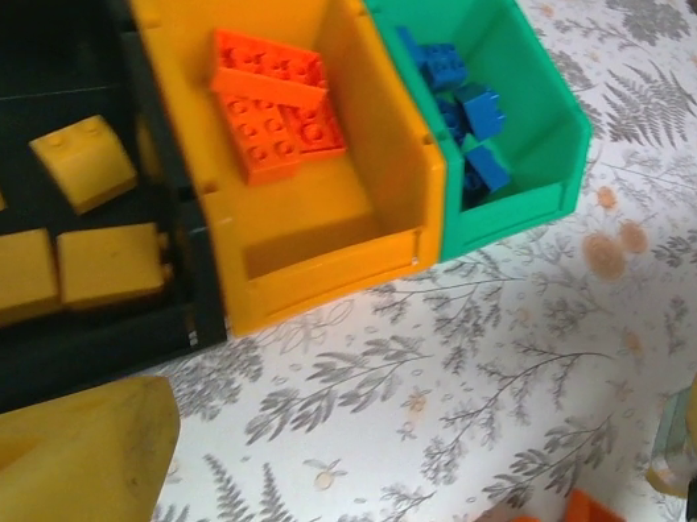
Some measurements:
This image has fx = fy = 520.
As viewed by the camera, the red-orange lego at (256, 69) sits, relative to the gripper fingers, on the left.
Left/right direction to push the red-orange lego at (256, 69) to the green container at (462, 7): right.
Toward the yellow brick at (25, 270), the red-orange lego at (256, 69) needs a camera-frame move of 7.3cm left, 10.7cm down and 7.9cm back.
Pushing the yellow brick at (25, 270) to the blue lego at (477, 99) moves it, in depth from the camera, farther
